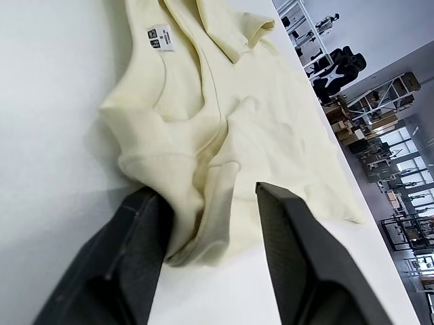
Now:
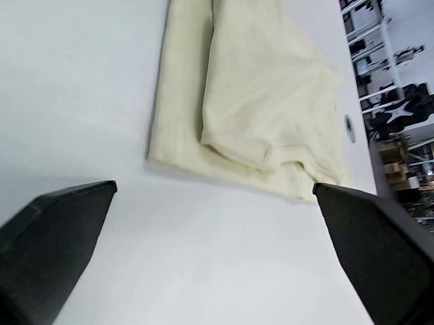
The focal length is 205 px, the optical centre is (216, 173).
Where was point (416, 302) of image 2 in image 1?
on the gripper
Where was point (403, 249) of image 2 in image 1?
on the gripper
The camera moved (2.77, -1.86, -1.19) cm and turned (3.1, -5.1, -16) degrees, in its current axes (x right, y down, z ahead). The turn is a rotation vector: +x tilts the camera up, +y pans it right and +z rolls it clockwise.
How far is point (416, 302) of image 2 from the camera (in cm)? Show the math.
In image 1: it moves with the camera, so can't triangulate
Estimated depth ~ 4.8 cm
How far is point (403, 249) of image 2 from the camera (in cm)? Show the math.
In image 1: it moves with the camera, so can't triangulate
Estimated depth ~ 5.2 cm
